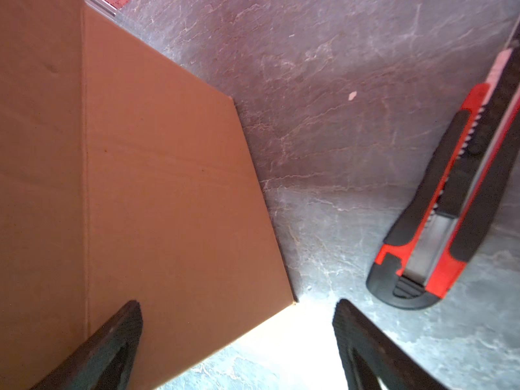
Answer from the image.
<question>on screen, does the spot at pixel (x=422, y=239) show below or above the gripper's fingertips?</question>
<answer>above</answer>
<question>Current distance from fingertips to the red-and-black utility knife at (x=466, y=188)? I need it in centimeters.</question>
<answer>14.9 centimeters</answer>
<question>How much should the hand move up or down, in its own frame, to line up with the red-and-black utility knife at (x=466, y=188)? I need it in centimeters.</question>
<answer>up 3.0 centimeters</answer>
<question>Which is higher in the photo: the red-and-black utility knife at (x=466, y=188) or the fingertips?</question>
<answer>the red-and-black utility knife at (x=466, y=188)</answer>
